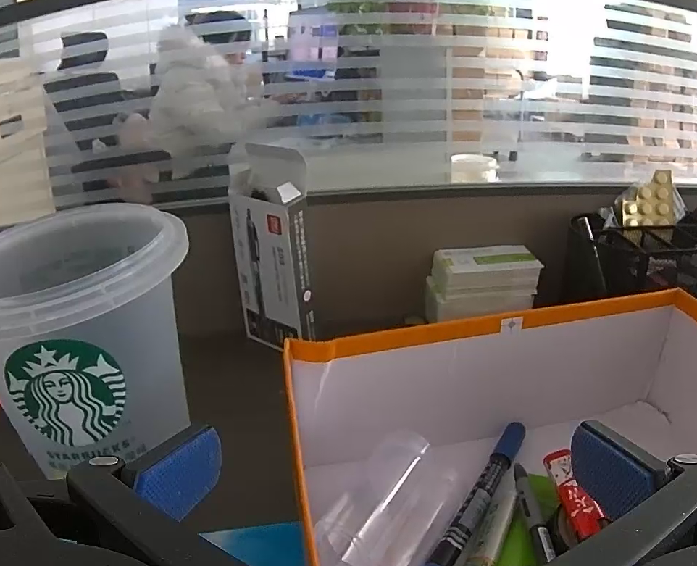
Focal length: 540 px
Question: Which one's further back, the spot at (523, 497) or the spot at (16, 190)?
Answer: The spot at (16, 190)

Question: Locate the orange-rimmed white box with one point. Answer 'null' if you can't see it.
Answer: (491, 323)

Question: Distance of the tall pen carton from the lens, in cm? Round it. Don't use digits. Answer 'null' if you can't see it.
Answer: Forty-five centimetres

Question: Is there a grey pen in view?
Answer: Yes

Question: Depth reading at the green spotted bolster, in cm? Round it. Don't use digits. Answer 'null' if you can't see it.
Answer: null

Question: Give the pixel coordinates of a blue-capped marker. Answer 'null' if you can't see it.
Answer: (480, 495)

